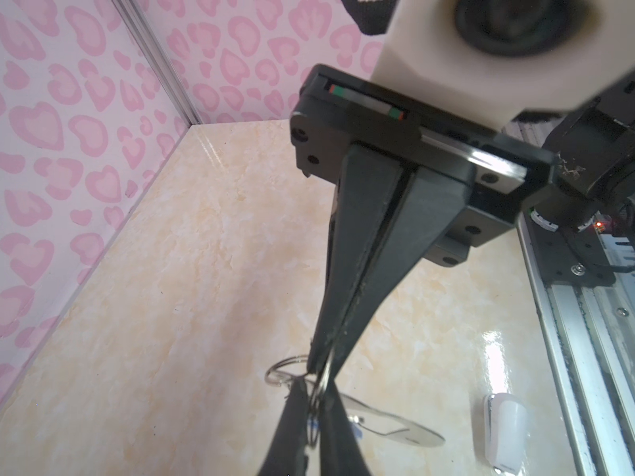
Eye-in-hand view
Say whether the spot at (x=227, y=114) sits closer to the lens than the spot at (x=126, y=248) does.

nope

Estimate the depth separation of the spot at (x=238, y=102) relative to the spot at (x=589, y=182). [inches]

16.8in

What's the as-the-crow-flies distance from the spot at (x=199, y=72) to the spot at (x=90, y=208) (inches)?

15.3in

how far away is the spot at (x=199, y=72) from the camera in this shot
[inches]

25.7in

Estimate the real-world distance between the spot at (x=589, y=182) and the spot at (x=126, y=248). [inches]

27.0in

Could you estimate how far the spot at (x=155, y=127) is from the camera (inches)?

25.4in

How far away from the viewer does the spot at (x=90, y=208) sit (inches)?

20.1in

